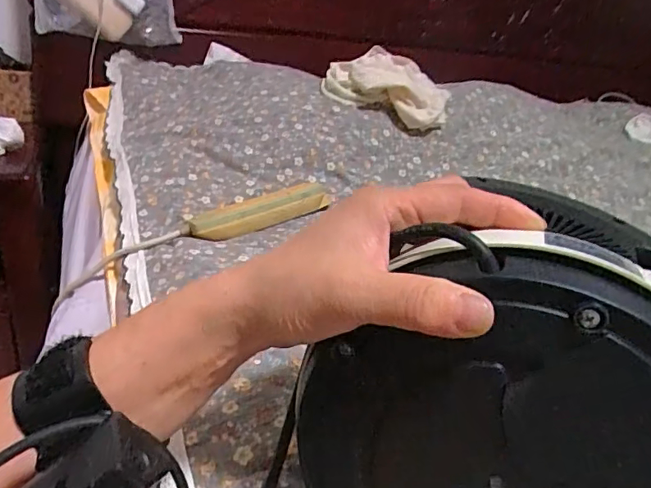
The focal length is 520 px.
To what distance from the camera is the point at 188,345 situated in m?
0.246

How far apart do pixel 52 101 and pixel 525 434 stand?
3.571 ft

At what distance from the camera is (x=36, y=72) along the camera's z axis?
1.015m

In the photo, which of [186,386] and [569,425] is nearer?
[569,425]

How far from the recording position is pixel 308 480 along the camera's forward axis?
269 millimetres

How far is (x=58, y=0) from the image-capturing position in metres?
0.913

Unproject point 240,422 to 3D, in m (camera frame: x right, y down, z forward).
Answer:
(-0.055, 0.116, 0.340)

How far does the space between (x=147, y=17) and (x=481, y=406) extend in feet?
3.230

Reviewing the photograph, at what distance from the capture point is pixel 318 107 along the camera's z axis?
823 millimetres

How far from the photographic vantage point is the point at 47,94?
1.036 m

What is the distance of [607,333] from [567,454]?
62 mm

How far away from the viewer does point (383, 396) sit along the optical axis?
0.796ft

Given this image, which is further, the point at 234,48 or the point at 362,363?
the point at 234,48

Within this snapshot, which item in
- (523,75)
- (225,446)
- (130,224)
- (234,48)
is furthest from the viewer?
(523,75)

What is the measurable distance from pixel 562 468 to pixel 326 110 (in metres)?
0.672

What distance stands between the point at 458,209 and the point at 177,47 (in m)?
0.935

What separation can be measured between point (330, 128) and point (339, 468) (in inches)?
24.38

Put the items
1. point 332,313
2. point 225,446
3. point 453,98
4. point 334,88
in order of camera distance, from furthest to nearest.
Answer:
point 453,98, point 334,88, point 225,446, point 332,313

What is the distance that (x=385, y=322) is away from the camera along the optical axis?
8.47 inches

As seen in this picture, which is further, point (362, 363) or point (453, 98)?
point (453, 98)

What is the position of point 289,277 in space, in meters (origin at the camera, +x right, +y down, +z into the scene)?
(-0.016, 0.014, 0.229)

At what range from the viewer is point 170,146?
2.482ft

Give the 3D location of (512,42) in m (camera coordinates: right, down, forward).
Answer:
(0.450, -0.483, 1.258)
